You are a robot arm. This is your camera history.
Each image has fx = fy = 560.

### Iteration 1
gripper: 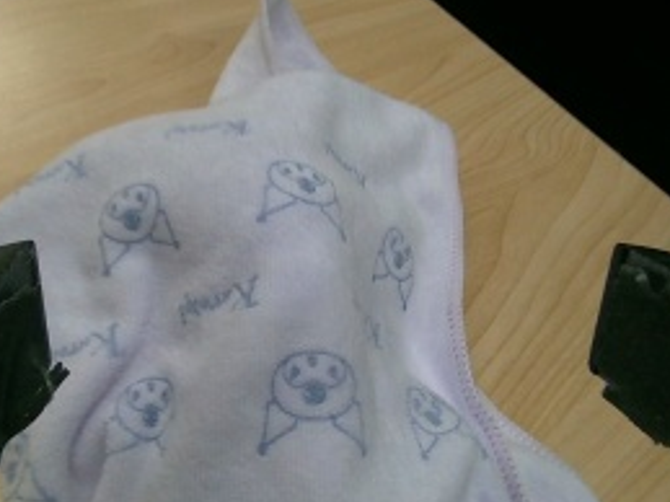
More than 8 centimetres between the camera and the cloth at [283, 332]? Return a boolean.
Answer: true

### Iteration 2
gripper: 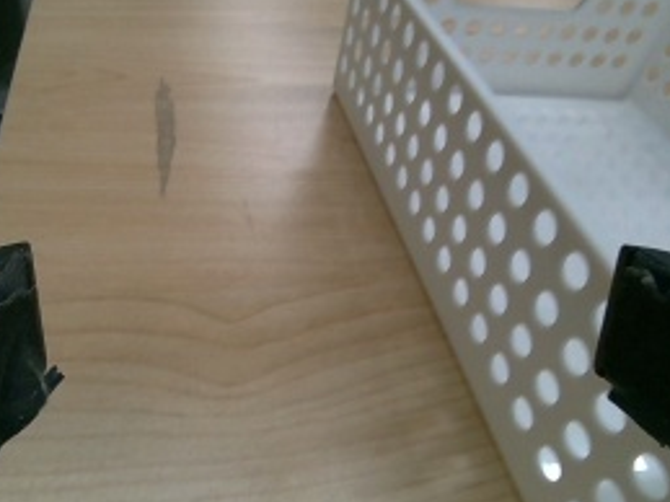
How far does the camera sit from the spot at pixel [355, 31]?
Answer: Looks like 26.2 centimetres.
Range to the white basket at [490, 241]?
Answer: Depth: 17.7 centimetres.
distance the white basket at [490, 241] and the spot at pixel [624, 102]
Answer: That's roughly 25.0 centimetres.
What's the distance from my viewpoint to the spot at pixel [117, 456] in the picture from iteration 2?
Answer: The depth is 15.0 centimetres.
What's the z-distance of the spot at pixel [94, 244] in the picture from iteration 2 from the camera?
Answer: 19.9 centimetres from the camera.
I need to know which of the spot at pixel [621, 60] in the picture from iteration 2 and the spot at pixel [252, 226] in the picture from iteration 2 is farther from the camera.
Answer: The spot at pixel [621, 60] in the picture from iteration 2 is further away.
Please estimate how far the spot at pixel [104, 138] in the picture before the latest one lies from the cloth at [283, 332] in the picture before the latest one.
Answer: Around 9.1 centimetres, point to point.
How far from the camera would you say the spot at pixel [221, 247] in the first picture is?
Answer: Maybe 15.3 centimetres.
